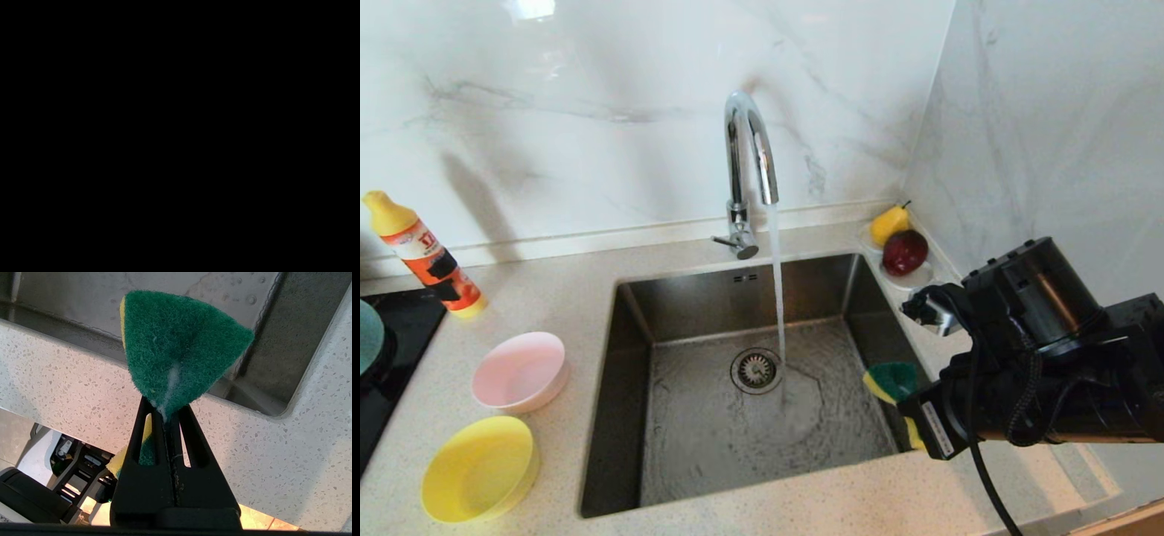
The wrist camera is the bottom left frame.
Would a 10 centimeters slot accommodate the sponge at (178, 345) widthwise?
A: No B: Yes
B: Yes
